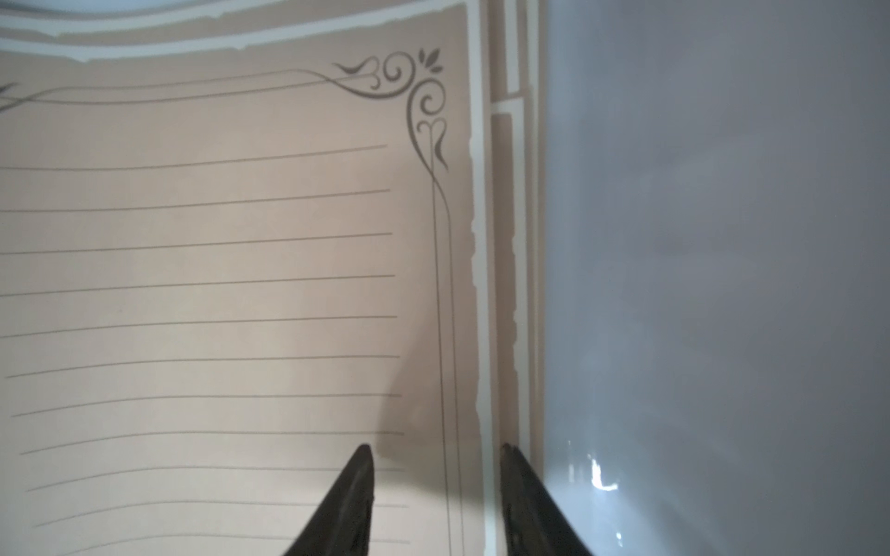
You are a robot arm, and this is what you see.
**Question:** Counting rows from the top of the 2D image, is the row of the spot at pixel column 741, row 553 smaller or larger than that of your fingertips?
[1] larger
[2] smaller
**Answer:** 1

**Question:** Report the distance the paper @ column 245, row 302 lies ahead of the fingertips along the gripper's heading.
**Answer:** 0.9 inches

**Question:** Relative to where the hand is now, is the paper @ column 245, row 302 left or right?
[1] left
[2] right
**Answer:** 1

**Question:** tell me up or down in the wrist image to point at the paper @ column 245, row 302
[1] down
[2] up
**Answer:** 2

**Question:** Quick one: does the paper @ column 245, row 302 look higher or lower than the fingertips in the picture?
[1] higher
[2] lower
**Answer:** 1

